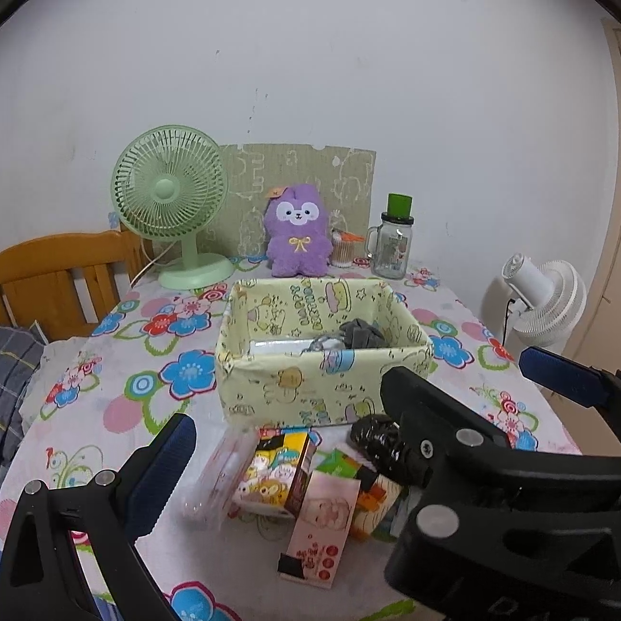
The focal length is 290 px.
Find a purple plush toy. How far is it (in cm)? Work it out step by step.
Pixel: (296, 219)
Endpoints: (269, 234), (327, 228)
Span in the image = sqrt((327 - 269)**2 + (234 - 228)**2) = 58 px
True span ~ 12.4 cm
Depth = focal length * true span / span in the image = 290 * 12.4 / 58 = 62.0 cm
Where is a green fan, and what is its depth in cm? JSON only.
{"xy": [168, 179], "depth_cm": 39.0}
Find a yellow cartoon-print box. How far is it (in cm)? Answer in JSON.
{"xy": [333, 387], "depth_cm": 25.5}
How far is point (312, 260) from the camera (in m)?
0.59
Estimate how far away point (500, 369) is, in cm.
38.0
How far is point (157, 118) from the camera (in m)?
0.48
